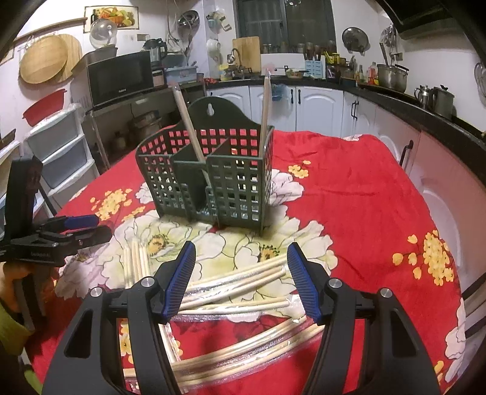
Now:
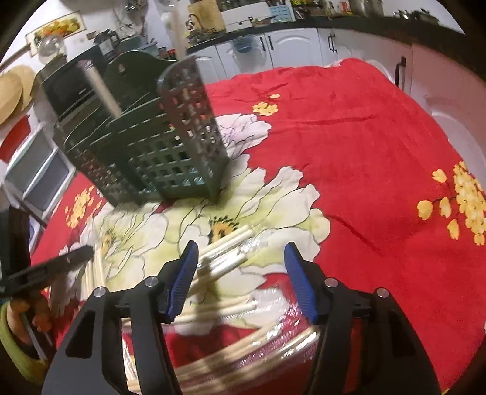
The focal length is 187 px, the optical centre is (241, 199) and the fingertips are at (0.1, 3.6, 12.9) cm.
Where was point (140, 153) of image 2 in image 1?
[219, 186]
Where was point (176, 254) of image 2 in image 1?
[232, 266]
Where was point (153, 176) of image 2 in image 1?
[219, 205]
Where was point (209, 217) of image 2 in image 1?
[259, 244]
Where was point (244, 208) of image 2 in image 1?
[284, 242]
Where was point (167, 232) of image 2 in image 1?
[225, 248]
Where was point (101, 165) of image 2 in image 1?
[173, 180]
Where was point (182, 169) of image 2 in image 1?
[247, 206]
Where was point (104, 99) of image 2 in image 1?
[188, 127]
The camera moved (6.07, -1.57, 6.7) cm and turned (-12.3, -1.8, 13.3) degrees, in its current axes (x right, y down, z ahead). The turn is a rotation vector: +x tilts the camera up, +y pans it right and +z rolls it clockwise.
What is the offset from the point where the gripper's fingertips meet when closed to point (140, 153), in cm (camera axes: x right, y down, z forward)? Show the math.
In image 1: (219, 186)
Lens distortion: too large to triangulate
Depth by eye ≈ 14.0 cm
Right of the camera ≈ -8.6 cm
Down from the camera ≈ -3.9 cm
From the fingertips = (right, down, depth) - fingertips = (-8.6, -3.9, 14.0) - (0.1, 3.6, 12.9) = (-8.7, -7.5, 1.1) cm
Between the fingers? no
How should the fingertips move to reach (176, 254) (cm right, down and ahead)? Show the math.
In image 1: (232, 266)
Lens distortion: too large to triangulate
Depth by eye ≈ 14.2 cm
Right of the camera ≈ -5.3 cm
Down from the camera ≈ 4.5 cm
From the fingertips = (right, down, depth) - fingertips = (-5.3, 4.5, 14.2) - (0.1, 3.6, 12.9) = (-5.4, 0.9, 1.3) cm
Between the fingers? no
